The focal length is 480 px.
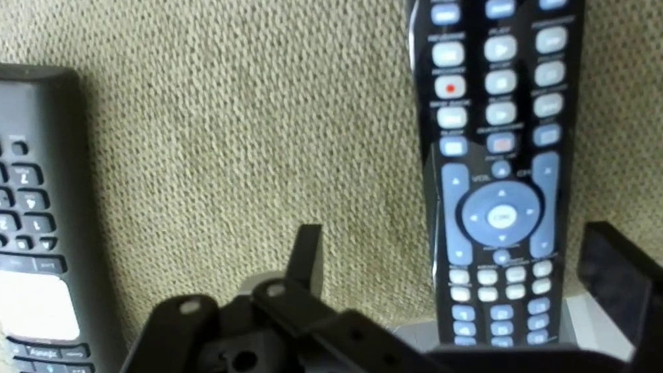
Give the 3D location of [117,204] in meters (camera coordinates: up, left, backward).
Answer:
(-0.007, 0.088, -0.206)

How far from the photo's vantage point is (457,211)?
0.157 meters

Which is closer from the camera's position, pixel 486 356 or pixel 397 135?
pixel 486 356

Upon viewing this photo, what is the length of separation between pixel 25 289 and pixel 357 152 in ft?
0.477

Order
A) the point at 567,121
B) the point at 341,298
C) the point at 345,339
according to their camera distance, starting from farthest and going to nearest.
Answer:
the point at 341,298 > the point at 567,121 > the point at 345,339

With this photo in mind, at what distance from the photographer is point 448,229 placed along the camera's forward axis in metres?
0.161

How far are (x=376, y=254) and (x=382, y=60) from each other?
81mm

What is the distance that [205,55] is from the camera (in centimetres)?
18.1

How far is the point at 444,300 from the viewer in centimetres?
18.0

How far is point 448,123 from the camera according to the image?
0.141 meters

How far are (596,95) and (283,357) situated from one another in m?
0.132

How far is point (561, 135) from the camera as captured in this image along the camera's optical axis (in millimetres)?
142

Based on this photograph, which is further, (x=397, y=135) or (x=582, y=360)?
(x=397, y=135)

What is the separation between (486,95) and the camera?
0.135 m

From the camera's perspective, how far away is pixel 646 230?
187 millimetres

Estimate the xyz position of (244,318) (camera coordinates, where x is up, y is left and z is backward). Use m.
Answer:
(-0.031, 0.020, -0.115)

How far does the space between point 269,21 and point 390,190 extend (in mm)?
76

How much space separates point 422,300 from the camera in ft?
0.742

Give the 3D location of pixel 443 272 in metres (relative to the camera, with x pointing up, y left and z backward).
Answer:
(-0.031, -0.040, -0.172)

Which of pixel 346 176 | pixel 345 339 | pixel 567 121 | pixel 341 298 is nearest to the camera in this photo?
pixel 345 339

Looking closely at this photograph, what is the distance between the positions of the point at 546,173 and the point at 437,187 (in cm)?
3.4

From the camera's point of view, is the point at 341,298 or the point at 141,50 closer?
the point at 141,50
